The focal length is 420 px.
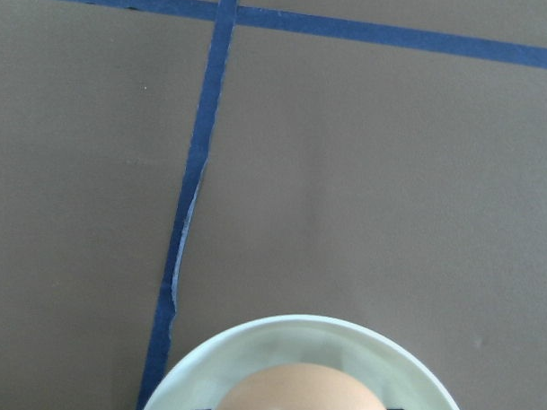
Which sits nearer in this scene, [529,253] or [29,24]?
[529,253]

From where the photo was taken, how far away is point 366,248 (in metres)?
0.196

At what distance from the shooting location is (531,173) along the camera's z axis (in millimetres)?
196

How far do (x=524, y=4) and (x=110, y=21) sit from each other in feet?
0.679

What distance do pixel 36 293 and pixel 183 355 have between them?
0.077 m

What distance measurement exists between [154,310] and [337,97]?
135 millimetres

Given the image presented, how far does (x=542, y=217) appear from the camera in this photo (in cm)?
19.4

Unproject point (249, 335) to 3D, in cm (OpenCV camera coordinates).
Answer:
(-1.0, 5.3, 17.0)

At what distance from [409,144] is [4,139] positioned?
20.1 cm

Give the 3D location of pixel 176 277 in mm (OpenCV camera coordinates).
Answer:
(-46, 34, 197)

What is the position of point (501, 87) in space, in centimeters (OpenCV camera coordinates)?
(10.9, -5.6, 20.1)

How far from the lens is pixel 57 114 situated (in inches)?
8.22

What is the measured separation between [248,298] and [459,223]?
0.342 ft

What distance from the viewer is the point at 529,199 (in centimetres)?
19.5

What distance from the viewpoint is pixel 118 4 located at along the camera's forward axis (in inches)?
8.39

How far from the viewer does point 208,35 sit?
0.210 m

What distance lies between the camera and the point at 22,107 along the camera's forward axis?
210 mm

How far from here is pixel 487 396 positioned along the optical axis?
0.612ft

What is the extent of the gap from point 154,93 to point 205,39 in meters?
0.038

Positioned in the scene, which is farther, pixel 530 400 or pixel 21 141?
pixel 21 141
